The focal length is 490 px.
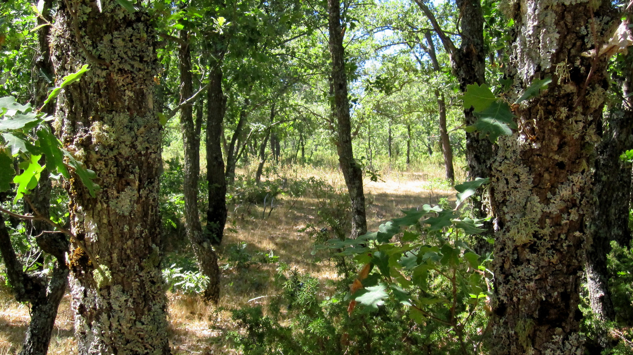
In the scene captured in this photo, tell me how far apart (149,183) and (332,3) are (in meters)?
4.16

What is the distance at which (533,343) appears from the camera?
1401mm

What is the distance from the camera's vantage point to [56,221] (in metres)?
3.73

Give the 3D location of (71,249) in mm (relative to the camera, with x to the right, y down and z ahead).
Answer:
(-977, 289, 1955)

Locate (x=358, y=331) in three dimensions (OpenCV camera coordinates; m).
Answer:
(0.25, 0.90, 2.85)

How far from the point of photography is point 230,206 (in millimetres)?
12800

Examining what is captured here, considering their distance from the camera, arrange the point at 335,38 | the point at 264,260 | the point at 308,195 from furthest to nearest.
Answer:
the point at 308,195 → the point at 264,260 → the point at 335,38

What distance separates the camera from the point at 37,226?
132 inches

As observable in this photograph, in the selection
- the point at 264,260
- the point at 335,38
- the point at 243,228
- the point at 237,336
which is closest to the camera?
the point at 237,336

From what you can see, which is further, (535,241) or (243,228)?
(243,228)

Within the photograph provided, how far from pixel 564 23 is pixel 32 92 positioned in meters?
3.36

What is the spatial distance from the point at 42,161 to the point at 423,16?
9.81 m

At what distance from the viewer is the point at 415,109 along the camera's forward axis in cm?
1147

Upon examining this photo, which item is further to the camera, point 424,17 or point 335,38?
point 424,17

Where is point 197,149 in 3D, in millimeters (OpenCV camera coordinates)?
(-1527, -351, 6314)

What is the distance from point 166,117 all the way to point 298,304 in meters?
1.51

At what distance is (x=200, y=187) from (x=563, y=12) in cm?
880

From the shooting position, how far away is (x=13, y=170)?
53.5 inches

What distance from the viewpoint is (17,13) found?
4.19 m

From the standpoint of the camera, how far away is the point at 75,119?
6.07ft

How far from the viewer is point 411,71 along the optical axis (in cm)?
972

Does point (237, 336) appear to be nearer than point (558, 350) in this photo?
No

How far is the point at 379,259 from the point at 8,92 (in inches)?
161
